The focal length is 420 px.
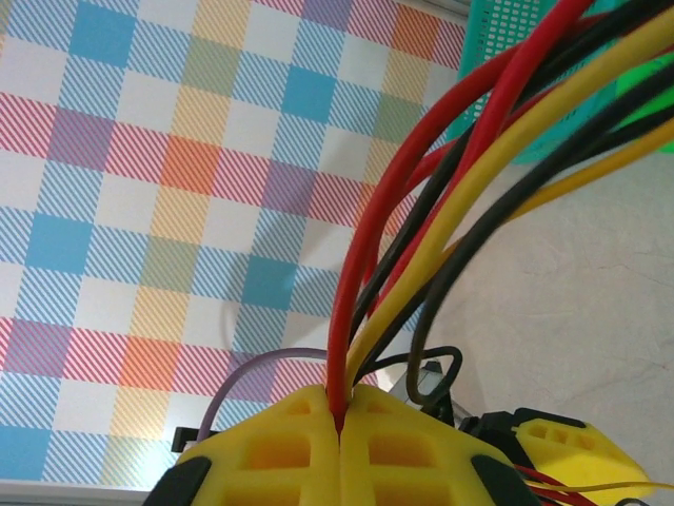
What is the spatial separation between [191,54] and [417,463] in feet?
2.537

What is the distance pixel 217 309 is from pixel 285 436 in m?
0.684

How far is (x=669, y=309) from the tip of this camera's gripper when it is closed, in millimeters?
388

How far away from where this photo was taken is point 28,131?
2.133 feet

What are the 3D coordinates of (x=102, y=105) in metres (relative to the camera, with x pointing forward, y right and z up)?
(0.671, -0.375, 0.243)

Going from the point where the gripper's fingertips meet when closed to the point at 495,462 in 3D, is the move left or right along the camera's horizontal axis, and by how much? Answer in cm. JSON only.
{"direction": "right", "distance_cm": 2.3}

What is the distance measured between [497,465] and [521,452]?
8.58 inches

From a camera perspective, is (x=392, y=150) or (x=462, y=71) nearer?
(x=462, y=71)

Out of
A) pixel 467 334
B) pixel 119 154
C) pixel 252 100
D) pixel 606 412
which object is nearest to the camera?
pixel 606 412

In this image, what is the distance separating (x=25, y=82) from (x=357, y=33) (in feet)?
1.842

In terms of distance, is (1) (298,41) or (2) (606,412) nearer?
(2) (606,412)

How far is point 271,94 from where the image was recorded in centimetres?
73.2

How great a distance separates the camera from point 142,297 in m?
0.696

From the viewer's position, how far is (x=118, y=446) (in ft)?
2.286

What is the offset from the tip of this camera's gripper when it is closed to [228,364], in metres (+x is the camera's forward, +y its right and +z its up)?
(0.641, -0.186, -0.160)

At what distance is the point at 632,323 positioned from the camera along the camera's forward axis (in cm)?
38.1

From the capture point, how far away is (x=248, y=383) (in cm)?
74.3

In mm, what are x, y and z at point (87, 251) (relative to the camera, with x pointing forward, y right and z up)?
(675, -401, 5)

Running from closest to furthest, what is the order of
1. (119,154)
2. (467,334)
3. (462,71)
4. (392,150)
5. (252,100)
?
1. (462,71)
2. (467,334)
3. (119,154)
4. (252,100)
5. (392,150)

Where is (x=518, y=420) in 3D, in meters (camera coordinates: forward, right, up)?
(0.251, 0.114, -0.101)

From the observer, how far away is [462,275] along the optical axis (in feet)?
2.218

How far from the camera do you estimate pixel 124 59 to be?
0.675 m

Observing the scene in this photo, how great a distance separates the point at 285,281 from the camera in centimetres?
75.2

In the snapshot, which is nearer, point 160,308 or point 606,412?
point 606,412

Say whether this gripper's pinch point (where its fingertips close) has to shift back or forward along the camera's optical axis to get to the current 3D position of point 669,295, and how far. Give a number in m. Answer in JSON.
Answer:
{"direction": "forward", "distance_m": 0.262}

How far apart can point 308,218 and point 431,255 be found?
0.702 m

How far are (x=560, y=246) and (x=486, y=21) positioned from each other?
0.345 meters
